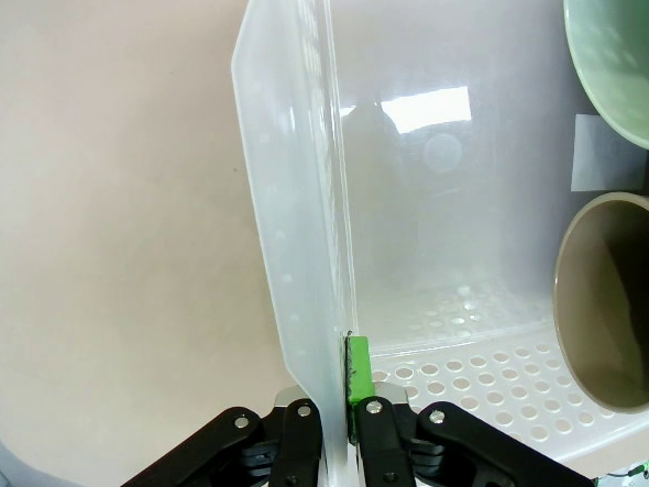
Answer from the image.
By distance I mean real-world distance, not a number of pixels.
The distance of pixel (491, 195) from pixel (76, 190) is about 9 in.
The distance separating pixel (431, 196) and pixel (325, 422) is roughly 6 in.
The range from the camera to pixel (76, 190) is 8 in.
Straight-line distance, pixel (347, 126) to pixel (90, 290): 8 in.
